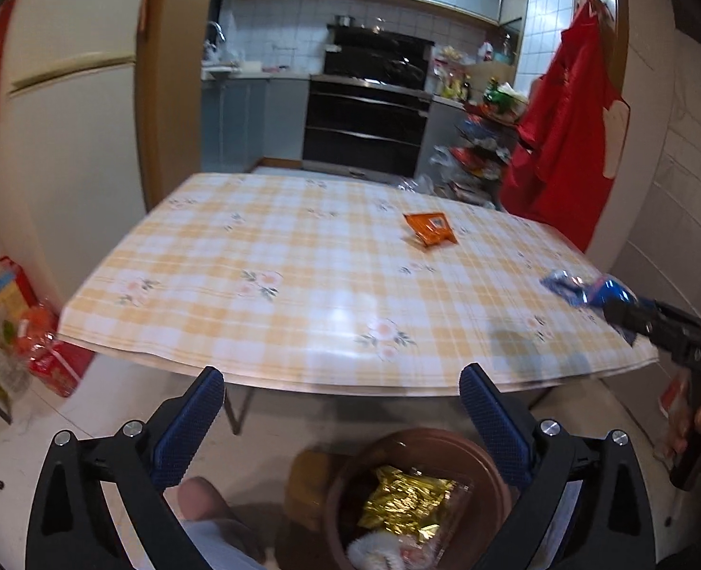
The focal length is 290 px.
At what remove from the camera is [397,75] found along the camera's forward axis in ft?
5.856

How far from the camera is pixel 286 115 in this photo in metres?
1.909

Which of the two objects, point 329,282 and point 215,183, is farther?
point 215,183

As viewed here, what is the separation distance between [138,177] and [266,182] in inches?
21.47

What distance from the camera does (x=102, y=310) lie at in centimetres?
29.4

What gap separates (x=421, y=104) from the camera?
70.30 inches

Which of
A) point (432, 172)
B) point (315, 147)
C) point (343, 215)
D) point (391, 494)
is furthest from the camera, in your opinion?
point (315, 147)

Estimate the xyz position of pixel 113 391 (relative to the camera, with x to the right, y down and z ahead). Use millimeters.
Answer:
(-718, 328, 629)

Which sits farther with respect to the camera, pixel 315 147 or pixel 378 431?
pixel 315 147

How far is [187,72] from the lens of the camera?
0.748 meters

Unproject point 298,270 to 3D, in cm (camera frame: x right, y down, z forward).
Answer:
(-7.7, -2.1, 42.9)

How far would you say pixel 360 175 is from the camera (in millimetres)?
2202

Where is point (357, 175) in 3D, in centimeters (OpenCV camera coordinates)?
(6.1, -86.4, 220.3)

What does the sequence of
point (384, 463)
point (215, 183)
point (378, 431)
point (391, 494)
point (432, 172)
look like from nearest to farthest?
point (391, 494) < point (384, 463) < point (215, 183) < point (378, 431) < point (432, 172)

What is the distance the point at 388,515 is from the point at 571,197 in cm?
99.3

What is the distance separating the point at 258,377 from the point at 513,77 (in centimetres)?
212.0

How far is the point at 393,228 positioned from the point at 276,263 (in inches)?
10.24

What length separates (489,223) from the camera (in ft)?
2.328

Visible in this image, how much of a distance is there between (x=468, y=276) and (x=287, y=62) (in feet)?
8.699

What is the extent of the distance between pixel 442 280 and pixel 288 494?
527 mm

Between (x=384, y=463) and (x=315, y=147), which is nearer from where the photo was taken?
(x=384, y=463)

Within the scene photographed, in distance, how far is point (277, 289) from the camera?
0.389m

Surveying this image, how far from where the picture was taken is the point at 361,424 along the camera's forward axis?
750 millimetres
